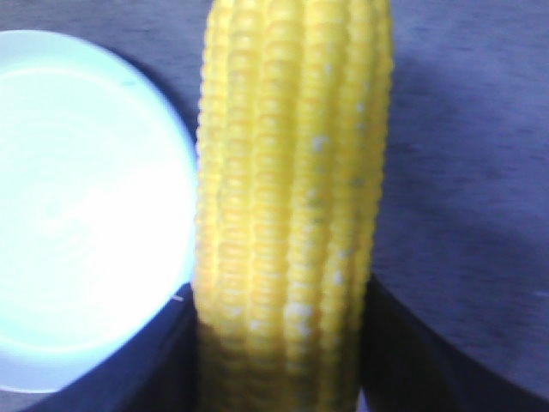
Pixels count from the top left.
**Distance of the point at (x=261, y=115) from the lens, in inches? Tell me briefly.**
The point at (x=261, y=115) is at a depth of 3.3 inches.

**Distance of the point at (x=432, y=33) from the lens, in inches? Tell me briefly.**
The point at (x=432, y=33) is at a depth of 8.8 inches.

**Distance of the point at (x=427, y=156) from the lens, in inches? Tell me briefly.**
The point at (x=427, y=156) is at a depth of 8.7 inches.

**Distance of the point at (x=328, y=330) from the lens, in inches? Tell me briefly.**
The point at (x=328, y=330) is at a depth of 3.5 inches.

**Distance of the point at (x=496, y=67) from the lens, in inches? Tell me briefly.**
The point at (x=496, y=67) is at a depth of 8.7 inches.

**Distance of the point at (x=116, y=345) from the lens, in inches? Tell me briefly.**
The point at (x=116, y=345) is at a depth of 8.6 inches.

